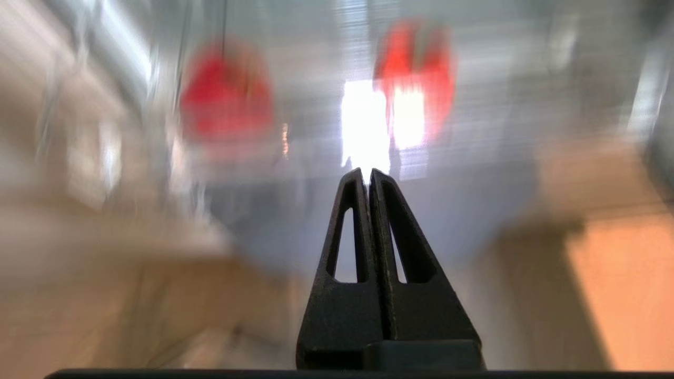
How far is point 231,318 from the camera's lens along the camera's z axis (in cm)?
107.3

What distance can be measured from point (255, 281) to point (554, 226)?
3.257 feet

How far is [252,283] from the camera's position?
3.644ft

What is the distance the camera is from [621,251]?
1.047m

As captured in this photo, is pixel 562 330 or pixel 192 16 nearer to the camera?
pixel 192 16

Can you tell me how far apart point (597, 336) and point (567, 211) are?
37.2 centimetres

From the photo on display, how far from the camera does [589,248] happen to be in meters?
1.058

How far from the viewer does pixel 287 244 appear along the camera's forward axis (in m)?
0.761

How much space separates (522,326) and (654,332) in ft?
1.171

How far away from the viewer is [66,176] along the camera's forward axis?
60.5 centimetres

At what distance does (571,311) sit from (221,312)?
1063 millimetres

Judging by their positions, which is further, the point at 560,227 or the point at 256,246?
the point at 560,227

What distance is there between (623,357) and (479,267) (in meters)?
0.429

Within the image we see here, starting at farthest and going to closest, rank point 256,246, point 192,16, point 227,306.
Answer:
point 227,306 → point 256,246 → point 192,16

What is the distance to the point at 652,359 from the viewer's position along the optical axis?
3.017 ft

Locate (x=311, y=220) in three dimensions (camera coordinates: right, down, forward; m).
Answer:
(-0.051, 0.058, 0.657)

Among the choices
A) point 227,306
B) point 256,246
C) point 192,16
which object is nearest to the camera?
point 192,16

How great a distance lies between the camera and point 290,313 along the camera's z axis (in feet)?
3.470

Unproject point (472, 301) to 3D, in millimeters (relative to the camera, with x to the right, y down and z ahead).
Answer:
(408, 336, 1019)

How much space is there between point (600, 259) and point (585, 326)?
220 millimetres

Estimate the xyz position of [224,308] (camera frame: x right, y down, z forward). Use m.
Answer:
(-0.366, 0.379, 1.090)

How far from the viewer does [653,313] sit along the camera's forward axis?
3.167 ft

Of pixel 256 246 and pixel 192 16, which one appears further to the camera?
pixel 256 246
